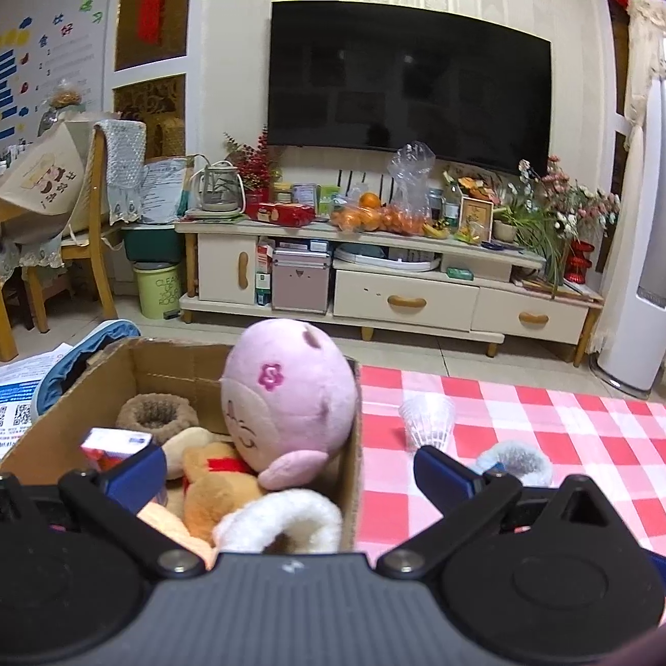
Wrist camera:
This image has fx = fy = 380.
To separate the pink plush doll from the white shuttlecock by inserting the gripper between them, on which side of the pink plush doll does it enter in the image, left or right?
right
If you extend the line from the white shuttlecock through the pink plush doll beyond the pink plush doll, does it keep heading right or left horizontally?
left
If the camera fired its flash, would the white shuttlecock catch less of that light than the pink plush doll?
yes
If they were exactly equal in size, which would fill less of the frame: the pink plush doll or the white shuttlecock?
the white shuttlecock
